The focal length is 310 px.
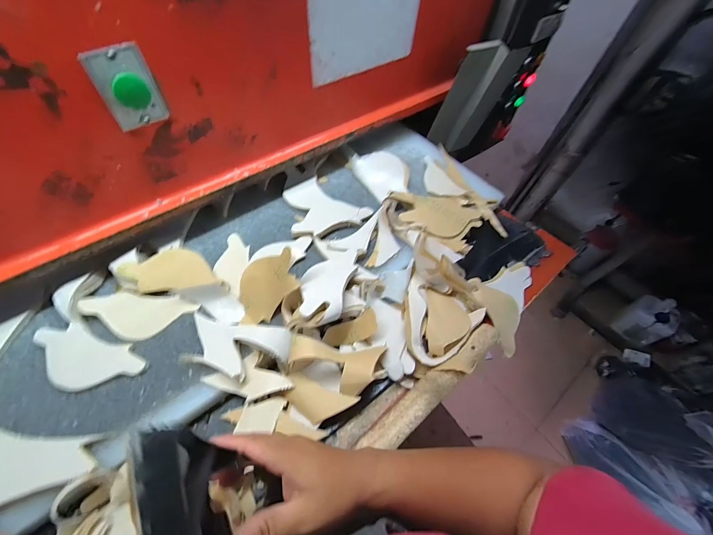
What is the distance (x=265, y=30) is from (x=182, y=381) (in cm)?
51.7

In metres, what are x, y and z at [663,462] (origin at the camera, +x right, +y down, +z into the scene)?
(1.122, 0.714, 1.118)

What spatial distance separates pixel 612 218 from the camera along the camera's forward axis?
1.562 meters

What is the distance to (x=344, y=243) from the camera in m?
0.578

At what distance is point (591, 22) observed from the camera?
1.138m

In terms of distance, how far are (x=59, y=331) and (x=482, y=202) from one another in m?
0.781

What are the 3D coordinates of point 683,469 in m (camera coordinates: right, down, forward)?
(1.164, 0.720, 1.089)

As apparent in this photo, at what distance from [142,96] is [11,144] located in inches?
5.81

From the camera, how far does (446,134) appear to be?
0.826 m

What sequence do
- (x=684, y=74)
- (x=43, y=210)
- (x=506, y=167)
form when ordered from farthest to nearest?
(x=506, y=167), (x=684, y=74), (x=43, y=210)

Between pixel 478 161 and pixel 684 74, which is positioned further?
pixel 478 161

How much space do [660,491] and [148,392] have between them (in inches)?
63.32

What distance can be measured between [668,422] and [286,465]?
5.041 ft

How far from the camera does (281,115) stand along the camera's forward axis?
0.533 metres

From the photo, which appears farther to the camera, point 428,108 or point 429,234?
point 428,108

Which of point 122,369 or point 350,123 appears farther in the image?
point 350,123

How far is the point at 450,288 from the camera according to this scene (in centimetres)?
54.7

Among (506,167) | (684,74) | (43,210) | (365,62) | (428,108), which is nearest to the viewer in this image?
(43,210)

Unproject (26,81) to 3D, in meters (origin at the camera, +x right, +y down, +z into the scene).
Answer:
(-0.348, -0.196, 0.322)

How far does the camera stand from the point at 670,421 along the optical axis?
112.1cm

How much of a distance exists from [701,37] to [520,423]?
1.612m

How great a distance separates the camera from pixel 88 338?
18.04 inches

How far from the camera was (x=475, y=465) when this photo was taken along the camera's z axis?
12.06 inches
